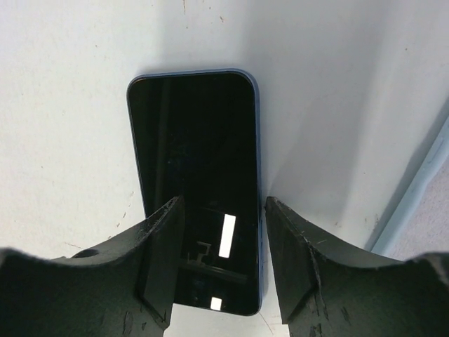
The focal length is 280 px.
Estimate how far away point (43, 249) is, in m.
0.226
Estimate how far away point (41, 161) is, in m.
0.193
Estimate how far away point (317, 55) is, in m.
0.122
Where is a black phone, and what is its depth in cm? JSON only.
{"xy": [195, 119], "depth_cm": 14.2}
